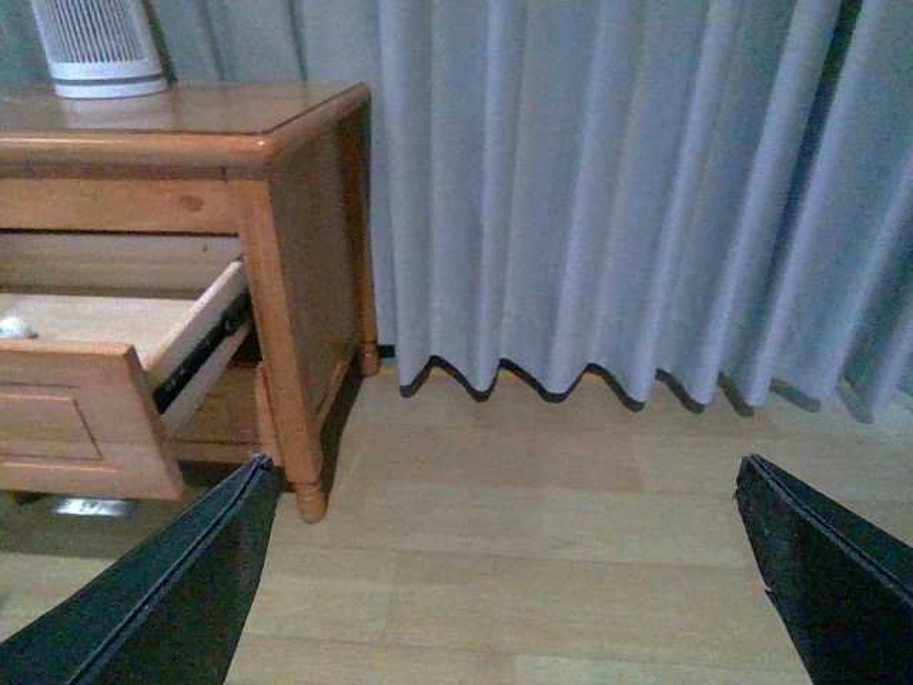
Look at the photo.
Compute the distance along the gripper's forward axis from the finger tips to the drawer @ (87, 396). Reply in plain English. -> The forward distance from the fingertips along the tool axis to the drawer @ (87, 396) is 25.3cm.
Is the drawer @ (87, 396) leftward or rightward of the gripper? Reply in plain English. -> The drawer @ (87, 396) lies to the gripper's left.
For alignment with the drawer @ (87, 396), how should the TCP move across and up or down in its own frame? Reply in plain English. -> To line the gripper up with the drawer @ (87, 396) in its own frame, it should move 27.1cm left and 15.9cm down.
